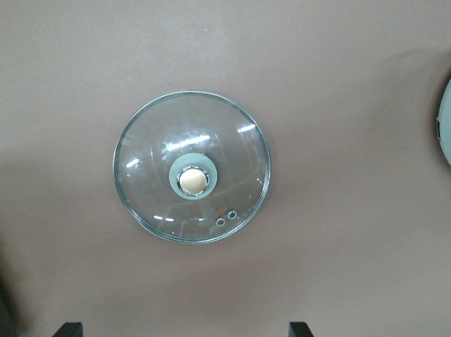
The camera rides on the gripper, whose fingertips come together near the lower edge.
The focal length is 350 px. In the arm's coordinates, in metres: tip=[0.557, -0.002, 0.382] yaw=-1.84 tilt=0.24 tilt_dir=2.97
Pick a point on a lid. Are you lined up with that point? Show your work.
Lid: pixel (193, 156)
Where the gripper would land: (195, 167)
Offset right in the image ≈ -0.003 m
Offset up in the image ≈ 0.010 m
Image right, in the arm's axes = (cos(yaw), sin(yaw)) = (cos(-1.84), sin(-1.84)) = (-0.266, -0.964)
Image up, in the arm's axes = (-sin(yaw), cos(yaw)) = (0.964, -0.266)
Move = offset right × image right + offset up × image up = -0.003 × (-0.266, -0.964) + 0.010 × (0.964, -0.266) = (0.010, 0.000) m
New position = tip + move = (0.557, -0.002) + (0.010, 0.000) = (0.567, -0.002) m
Length of the move = √(0.010² + 0.000²) = 0.010 m
Lined up (within 0.02 m)? 0.010 < 0.02, so yes
